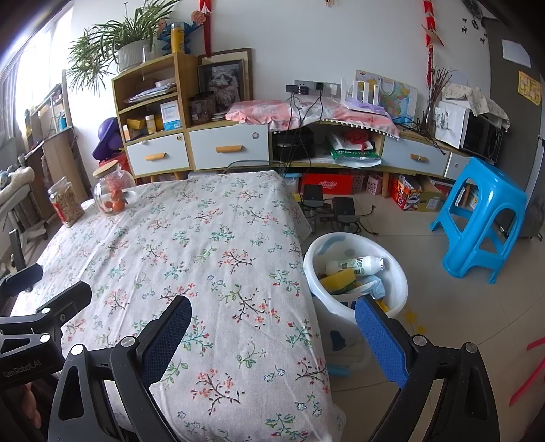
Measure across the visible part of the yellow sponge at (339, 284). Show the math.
Real size ~ 3.7 cm
Edges: (335, 273), (343, 293)
Apparent size = sqrt((343 - 335)**2 + (293 - 273)**2) = 22 px
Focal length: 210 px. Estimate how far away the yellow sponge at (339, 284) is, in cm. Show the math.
Depth = focal length * real size / apparent size = 210 * 3.7 / 22 = 35.3 cm
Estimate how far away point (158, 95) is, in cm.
68.6
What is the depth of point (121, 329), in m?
0.223
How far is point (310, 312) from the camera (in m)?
0.259
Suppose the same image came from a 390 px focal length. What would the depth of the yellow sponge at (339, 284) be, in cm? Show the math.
Depth = focal length * real size / apparent size = 390 * 3.7 / 22 = 65.6 cm
